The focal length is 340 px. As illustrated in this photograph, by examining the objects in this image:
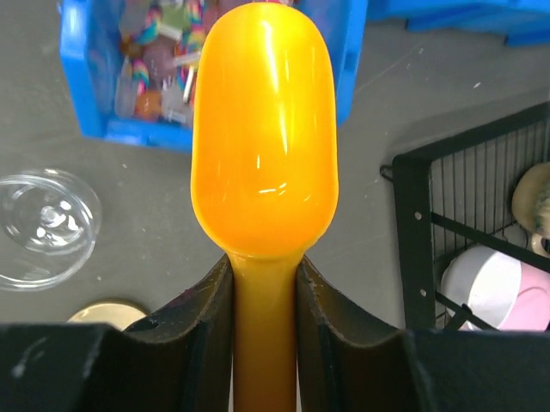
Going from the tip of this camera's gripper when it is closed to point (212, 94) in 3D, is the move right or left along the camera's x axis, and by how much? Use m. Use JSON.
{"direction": "left", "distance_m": 0.019}

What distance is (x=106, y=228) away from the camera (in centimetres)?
31.0

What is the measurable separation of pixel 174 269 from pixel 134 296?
0.156 feet

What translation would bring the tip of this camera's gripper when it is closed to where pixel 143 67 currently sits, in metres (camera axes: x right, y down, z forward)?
(-0.093, -0.125, 0.097)

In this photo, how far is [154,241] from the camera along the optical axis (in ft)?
1.074

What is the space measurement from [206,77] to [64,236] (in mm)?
251

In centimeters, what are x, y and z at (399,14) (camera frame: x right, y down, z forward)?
(11.1, -17.4, 29.7)

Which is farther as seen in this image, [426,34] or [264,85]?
[426,34]

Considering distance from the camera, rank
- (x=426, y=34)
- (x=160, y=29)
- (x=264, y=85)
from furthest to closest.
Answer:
1. (x=426, y=34)
2. (x=160, y=29)
3. (x=264, y=85)

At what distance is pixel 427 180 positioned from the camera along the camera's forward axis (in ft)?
1.046

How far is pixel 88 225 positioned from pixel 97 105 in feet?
0.505

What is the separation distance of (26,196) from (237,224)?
257mm

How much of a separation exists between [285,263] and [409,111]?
313mm

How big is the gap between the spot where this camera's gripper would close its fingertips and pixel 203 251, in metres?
0.210

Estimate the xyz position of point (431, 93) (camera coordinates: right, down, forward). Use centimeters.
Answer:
(17.4, -12.8, 37.1)

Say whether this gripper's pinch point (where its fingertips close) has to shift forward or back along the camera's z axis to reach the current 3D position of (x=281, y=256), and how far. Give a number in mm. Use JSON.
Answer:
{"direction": "back", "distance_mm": 28}

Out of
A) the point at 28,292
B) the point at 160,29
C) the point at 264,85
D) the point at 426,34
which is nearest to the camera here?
the point at 264,85

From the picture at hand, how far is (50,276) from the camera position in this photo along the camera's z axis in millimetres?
308

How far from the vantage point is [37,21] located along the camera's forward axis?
0.250 m

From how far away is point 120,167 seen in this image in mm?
298

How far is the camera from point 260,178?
117 mm

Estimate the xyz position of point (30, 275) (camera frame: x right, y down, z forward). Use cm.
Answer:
(-22.2, 6.1, 30.2)

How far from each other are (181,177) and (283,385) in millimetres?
236

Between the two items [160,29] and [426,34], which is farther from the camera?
[426,34]

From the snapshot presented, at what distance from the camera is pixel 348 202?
0.380m

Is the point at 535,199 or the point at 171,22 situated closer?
the point at 171,22

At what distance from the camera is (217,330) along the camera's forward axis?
0.077 m
